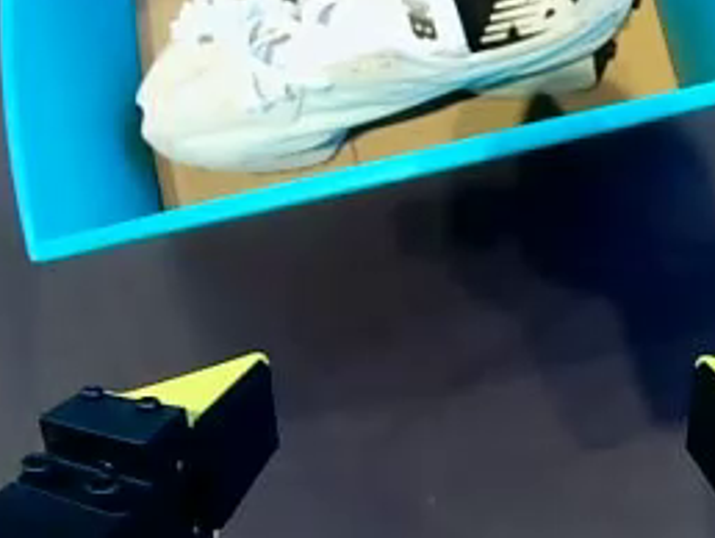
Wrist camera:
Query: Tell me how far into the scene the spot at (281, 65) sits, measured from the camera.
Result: About 27cm.
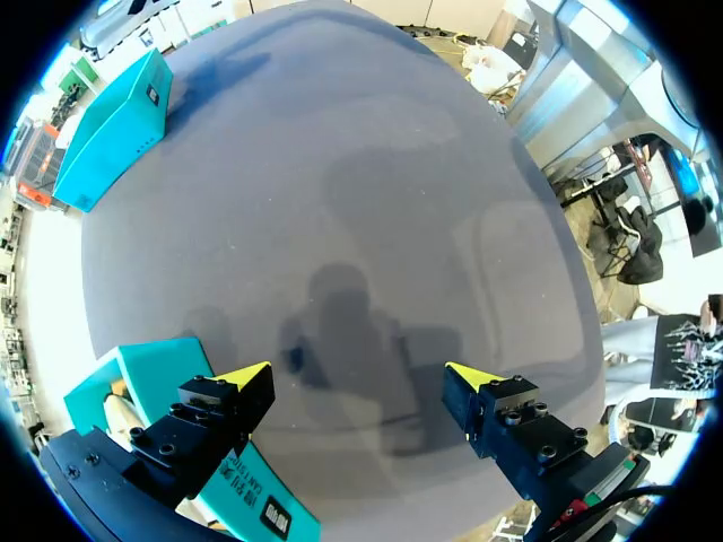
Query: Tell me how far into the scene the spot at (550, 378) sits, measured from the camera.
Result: About 28cm.
